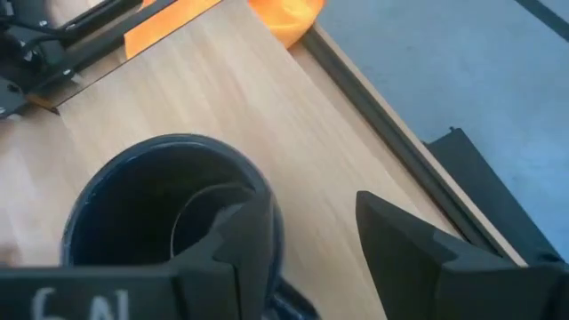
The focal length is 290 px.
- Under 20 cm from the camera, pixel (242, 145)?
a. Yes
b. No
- b. No
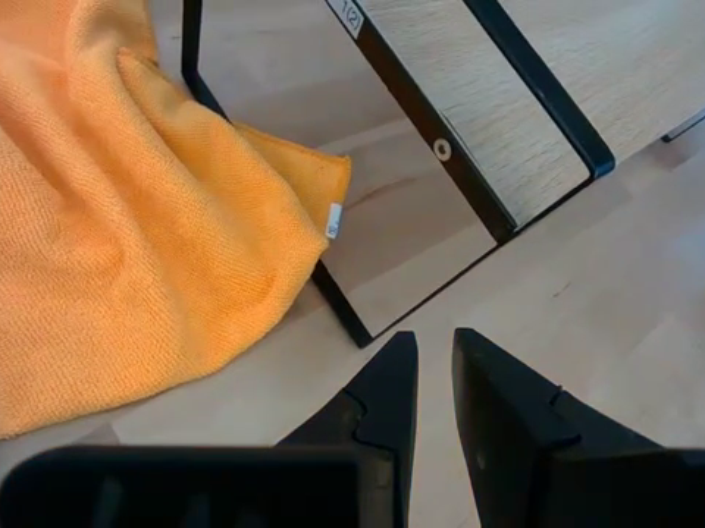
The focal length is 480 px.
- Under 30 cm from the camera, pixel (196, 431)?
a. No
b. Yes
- b. Yes
